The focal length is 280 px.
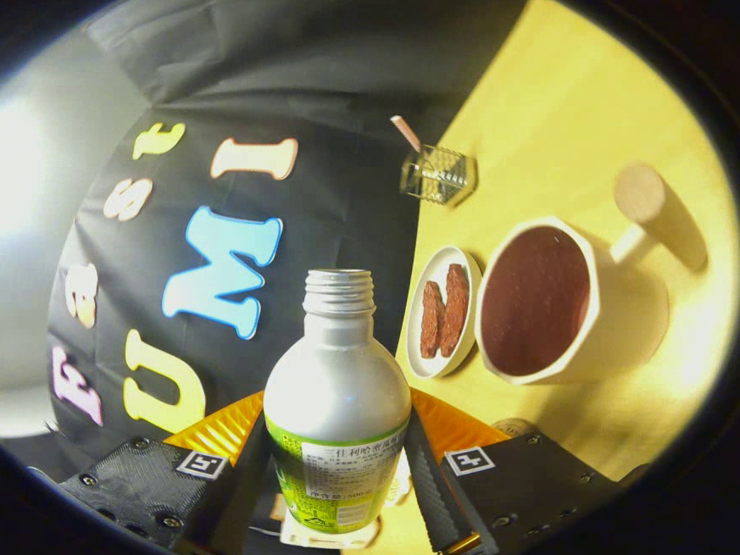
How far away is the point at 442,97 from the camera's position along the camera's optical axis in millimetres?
648

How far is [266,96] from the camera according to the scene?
0.722 metres

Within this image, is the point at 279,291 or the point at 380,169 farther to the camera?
the point at 380,169

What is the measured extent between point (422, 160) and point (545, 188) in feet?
0.718

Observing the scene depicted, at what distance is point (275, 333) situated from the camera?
0.592 metres

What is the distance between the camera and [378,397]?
0.094 metres

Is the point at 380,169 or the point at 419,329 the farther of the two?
the point at 380,169

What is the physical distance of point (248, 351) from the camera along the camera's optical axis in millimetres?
574

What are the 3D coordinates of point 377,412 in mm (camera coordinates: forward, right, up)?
(91, 4, -56)

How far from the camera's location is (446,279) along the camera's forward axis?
396 mm

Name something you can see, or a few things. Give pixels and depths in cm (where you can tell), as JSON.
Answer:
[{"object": "bottle", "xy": [336, 405], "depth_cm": 8.7}, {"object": "clear glass", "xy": [438, 175]}, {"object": "cup", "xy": [537, 302]}, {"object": "table", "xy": [575, 91]}, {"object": "small white dish", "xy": [440, 310], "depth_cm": 36.6}, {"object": "round disc", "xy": [643, 320]}]

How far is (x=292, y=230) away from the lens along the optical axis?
0.665 metres

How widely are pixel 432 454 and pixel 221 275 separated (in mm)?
669

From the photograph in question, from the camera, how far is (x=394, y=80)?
24.39 inches

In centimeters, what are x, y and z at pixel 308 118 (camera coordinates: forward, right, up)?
(78.7, -19.0, 62.7)

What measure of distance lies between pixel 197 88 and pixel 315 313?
1.176 m

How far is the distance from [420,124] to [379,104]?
15.1 centimetres

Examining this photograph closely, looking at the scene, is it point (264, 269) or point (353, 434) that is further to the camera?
point (264, 269)
